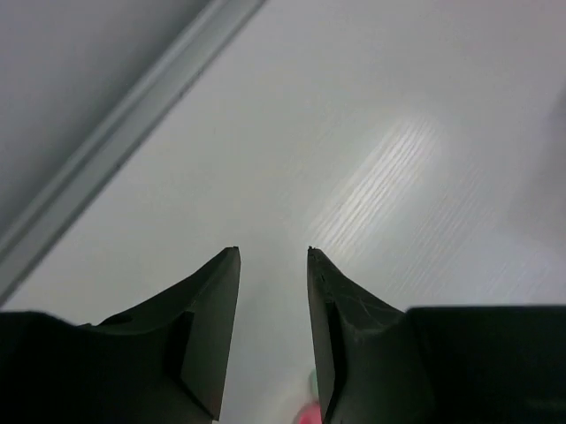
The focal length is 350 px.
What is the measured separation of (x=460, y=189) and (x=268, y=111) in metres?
0.189

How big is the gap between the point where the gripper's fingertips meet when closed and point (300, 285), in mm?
161

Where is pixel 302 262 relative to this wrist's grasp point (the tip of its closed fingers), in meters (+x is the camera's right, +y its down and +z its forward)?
(0.021, 0.026, 0.156)

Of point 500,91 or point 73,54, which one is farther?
point 500,91

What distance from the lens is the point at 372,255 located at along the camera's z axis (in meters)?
0.305

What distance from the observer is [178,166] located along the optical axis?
0.317m

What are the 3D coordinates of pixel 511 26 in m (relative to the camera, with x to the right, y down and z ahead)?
(0.216, -0.178, 0.329)

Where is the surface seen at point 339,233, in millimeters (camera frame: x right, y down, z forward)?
(47, 19, 308)

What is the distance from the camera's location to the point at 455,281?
11.84 inches

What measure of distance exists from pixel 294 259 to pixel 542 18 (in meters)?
0.331

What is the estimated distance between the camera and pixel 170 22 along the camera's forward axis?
32.3 cm

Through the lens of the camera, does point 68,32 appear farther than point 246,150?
No

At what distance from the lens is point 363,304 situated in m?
0.084

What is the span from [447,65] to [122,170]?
0.320 metres

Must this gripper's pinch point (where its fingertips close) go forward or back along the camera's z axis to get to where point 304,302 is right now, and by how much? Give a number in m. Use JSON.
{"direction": "forward", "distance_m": 0.152}

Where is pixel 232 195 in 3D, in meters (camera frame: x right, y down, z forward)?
(-0.049, -0.015, 0.313)

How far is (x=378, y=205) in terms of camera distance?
310 mm

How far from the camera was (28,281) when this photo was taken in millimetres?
308

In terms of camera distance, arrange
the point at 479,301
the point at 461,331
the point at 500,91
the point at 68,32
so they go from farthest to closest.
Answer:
1. the point at 500,91
2. the point at 479,301
3. the point at 68,32
4. the point at 461,331

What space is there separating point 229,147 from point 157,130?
70 millimetres

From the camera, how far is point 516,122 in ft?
1.042

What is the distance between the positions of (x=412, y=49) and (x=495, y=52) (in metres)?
0.079

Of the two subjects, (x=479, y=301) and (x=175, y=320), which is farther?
(x=479, y=301)

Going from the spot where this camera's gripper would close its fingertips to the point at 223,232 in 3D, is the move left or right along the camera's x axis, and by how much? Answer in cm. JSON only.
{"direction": "left", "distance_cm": 4.9}

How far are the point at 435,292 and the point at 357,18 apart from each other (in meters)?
0.267

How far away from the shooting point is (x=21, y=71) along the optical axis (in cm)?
24.0

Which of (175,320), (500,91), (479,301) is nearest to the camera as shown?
(175,320)
